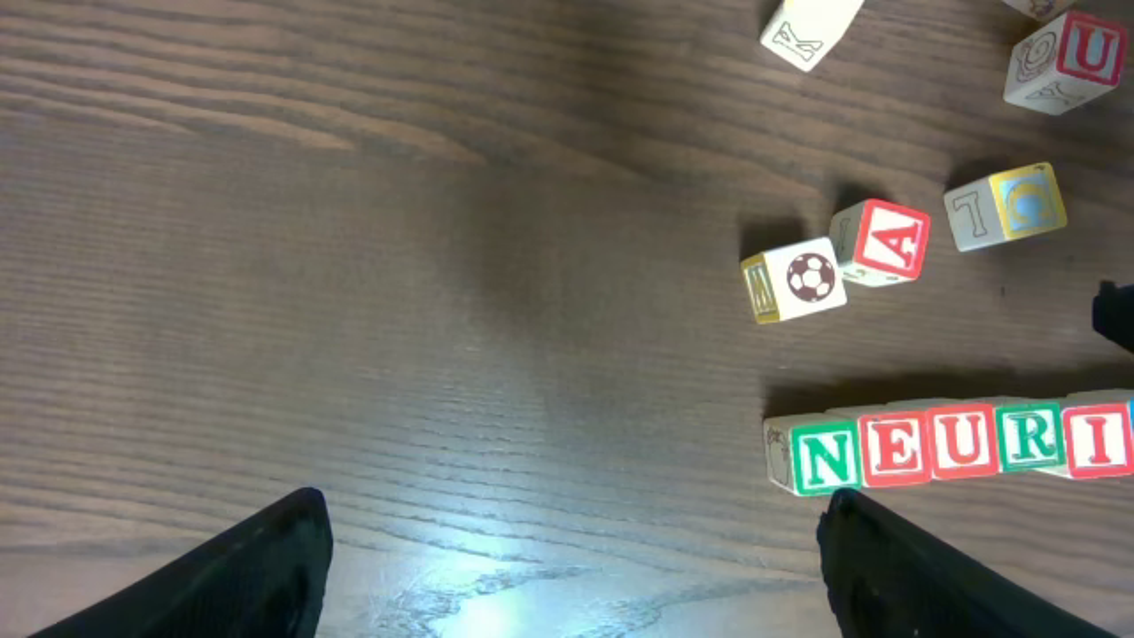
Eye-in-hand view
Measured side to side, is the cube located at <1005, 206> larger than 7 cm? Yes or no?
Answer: no
